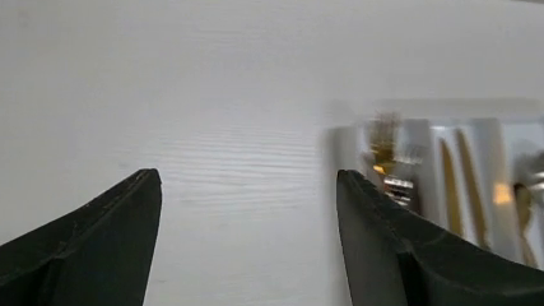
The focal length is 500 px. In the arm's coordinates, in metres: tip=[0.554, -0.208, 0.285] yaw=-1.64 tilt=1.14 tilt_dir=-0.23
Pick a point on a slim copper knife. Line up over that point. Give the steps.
Slim copper knife: pixel (469, 170)
Where the gripper would land: (148, 217)
Error right in the picture ≈ 0.308 m
Error up in the picture ≈ 0.046 m
Picture right, in the arm's axes = (cos(yaw), sin(yaw)) = (cos(-1.64), sin(-1.64)) = (-0.069, -0.998)
Picture up, in the arm's axes = (-sin(yaw), cos(yaw)) = (0.998, -0.069)
Move = error right × picture right + error up × picture up = 0.308 × (-0.069, -0.998) + 0.046 × (0.998, -0.069) = (0.025, -0.311) m
Goal = tip + move = (0.554, -0.208) + (0.025, -0.311) = (0.579, -0.519) m
Length of the move = √(0.025² + (-0.311)²) = 0.312 m
Lined up before moving (within 0.02 m)? 0.312 ≥ 0.02, so no
